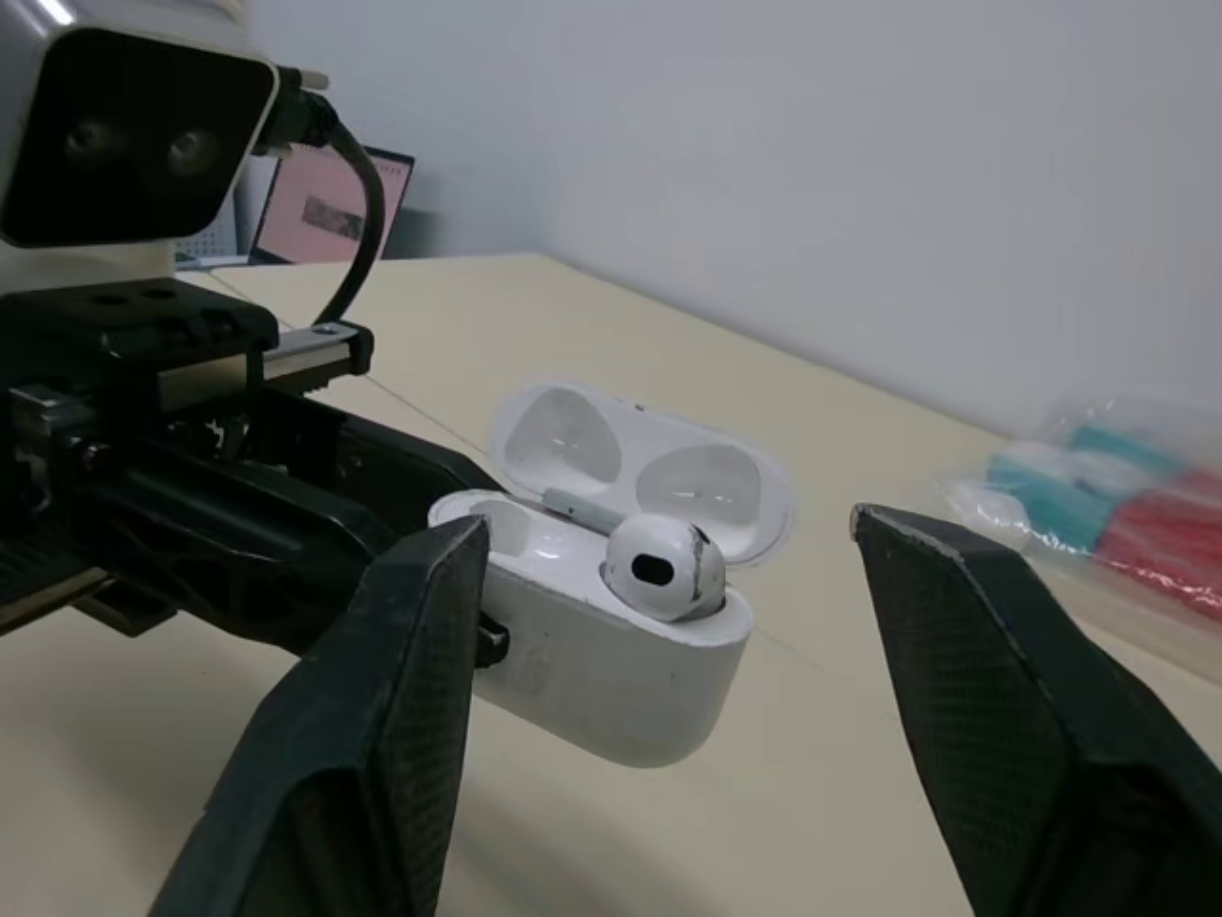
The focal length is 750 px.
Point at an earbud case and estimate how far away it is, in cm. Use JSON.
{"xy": [631, 686], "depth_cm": 10.0}
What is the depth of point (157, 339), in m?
0.119
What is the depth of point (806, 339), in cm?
76.0
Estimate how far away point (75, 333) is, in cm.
11.4
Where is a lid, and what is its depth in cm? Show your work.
Pixel: (625, 457)
Endpoints: (494, 421), (794, 519)
Apparent size = √((794 − 494)² + (519 − 421)²) = 316 px
Actual size ≈ 5.1 cm
Depth = focal length × actual size ÷ apparent size = 750 × 5.1 ÷ 316 = 12.1 cm
